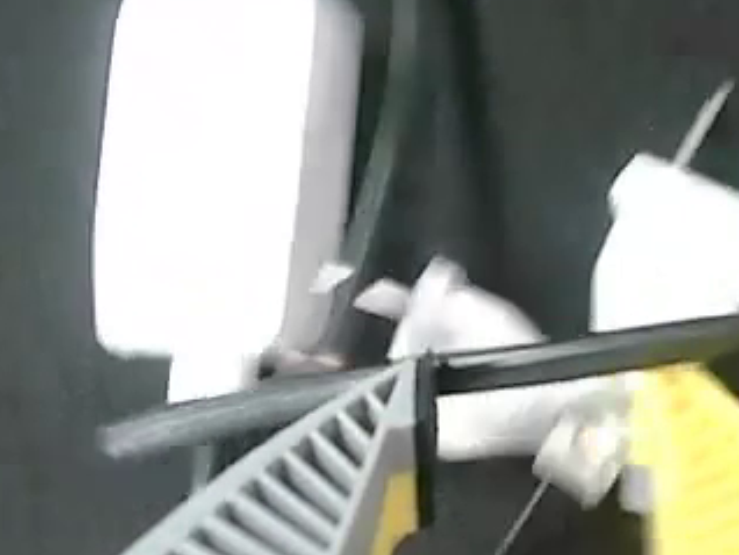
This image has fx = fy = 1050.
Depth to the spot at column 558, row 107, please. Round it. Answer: 15 cm
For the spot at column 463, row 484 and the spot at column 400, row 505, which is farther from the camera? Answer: The spot at column 463, row 484
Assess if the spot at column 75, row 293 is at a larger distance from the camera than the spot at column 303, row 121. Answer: Yes
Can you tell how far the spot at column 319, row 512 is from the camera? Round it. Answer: 10 cm
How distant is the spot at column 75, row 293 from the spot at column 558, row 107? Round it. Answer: 8 cm
